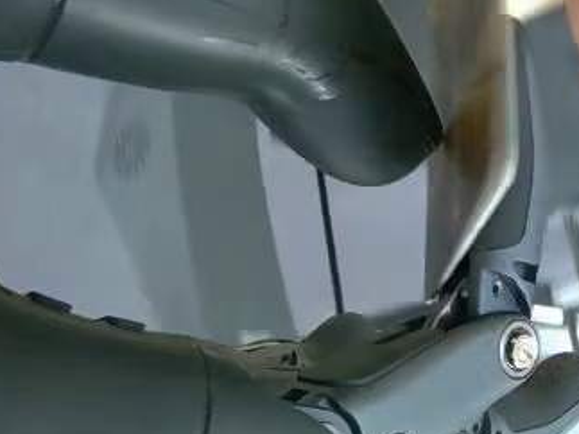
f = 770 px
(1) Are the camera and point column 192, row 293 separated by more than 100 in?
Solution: No
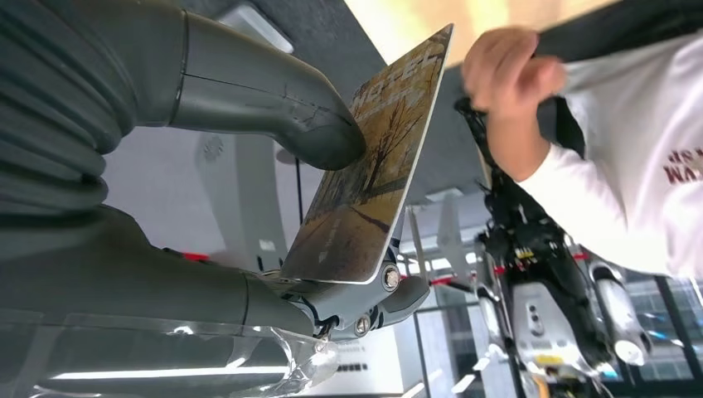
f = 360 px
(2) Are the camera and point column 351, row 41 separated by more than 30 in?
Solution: Yes
